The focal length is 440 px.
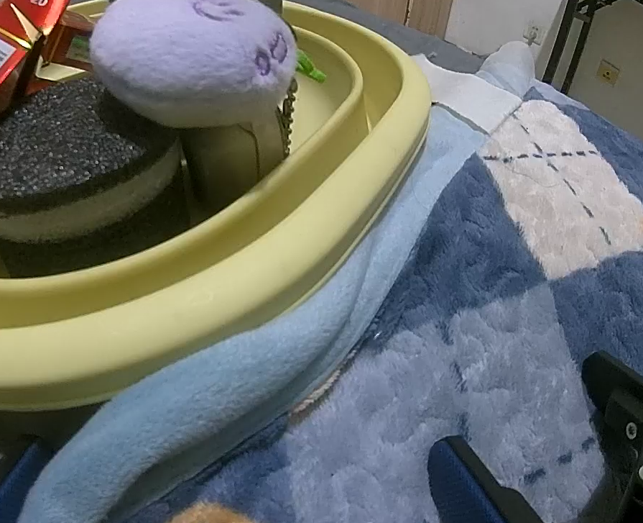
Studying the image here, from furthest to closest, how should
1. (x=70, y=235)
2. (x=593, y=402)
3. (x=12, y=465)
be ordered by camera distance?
(x=593, y=402) > (x=70, y=235) > (x=12, y=465)

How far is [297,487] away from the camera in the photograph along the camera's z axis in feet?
0.288

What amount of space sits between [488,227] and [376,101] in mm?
72

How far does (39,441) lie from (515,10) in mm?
2163

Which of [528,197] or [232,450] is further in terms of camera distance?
[528,197]

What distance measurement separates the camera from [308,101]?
0.196 metres

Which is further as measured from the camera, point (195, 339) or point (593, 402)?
point (593, 402)

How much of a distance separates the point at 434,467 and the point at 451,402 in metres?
0.020

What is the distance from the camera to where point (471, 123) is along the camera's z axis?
0.211m

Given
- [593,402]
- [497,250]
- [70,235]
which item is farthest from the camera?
[497,250]

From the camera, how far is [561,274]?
0.490 feet

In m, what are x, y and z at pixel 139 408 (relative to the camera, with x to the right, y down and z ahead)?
(-0.032, 0.026, 0.072)

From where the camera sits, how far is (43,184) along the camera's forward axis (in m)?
0.084

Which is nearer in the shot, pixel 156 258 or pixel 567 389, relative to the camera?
pixel 156 258

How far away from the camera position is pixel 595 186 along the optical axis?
196 millimetres

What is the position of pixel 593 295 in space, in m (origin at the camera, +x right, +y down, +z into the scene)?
(0.105, 0.009, 0.145)

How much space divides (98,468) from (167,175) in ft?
0.227

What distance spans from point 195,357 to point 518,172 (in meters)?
0.169

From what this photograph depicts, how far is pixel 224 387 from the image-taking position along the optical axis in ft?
0.251

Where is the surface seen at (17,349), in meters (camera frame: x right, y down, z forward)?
(-0.055, 0.015, 0.067)

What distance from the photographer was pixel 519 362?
12.2 centimetres

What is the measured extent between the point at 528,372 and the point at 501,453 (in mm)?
29

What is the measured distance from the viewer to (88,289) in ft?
0.277
